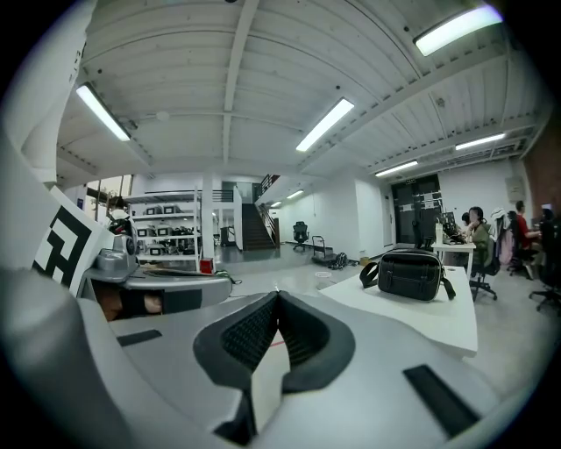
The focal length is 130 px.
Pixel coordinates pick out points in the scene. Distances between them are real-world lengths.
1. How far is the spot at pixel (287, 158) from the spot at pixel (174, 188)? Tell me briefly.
Around 5.18 meters.
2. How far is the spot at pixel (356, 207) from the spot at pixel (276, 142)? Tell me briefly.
Around 2.54 meters.
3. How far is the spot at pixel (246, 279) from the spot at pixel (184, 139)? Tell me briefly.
Around 3.05 meters.
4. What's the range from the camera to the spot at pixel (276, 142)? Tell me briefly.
2.42 meters.
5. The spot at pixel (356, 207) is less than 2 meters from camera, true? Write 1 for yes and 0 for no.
0
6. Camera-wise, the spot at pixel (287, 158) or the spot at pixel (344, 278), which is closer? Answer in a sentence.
Pretty sure it's the spot at pixel (344, 278).
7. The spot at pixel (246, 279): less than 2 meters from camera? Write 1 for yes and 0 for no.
0
